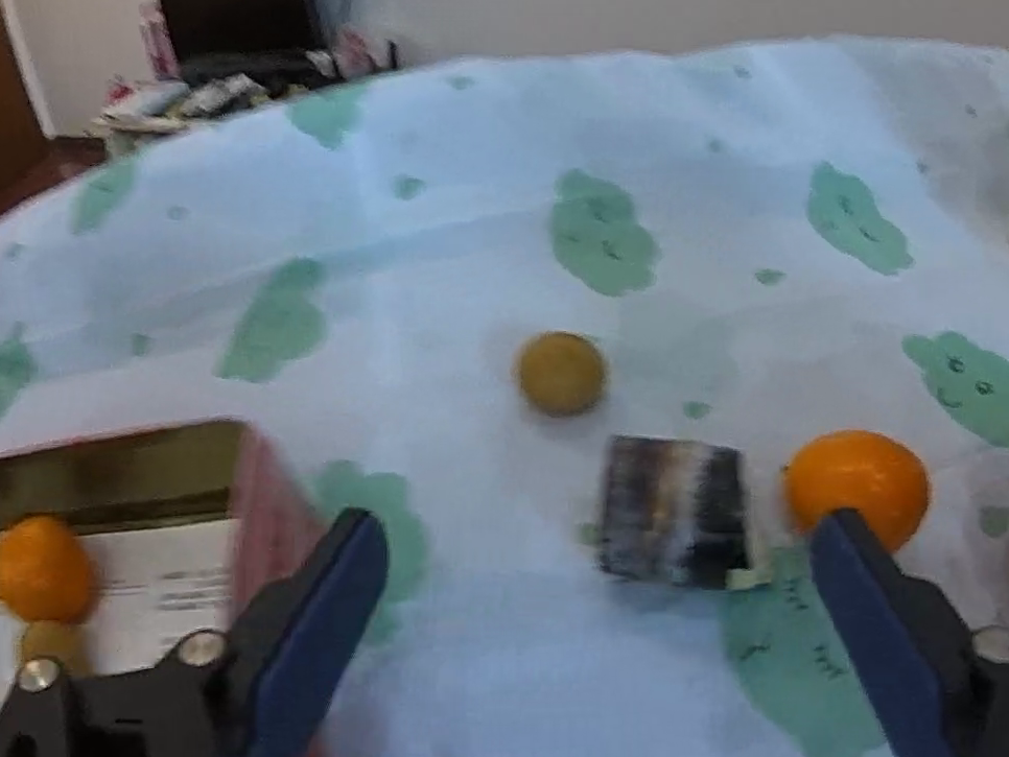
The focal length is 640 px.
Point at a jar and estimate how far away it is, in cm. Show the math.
Location: (675, 510)
Edge pixels: (598, 504), (747, 520)
Size in pixels = sqrt((747 - 598)^2 + (520 - 504)^2) = 150 px
True size ≈ 3.5 cm
Distance = focal length * true size / size in pixels = 640 * 3.5 / 150 = 14.9 cm
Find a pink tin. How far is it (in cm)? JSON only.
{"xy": [93, 456], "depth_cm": 15.0}
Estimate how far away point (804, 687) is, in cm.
13.8
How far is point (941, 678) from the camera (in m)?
0.063
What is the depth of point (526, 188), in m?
0.278
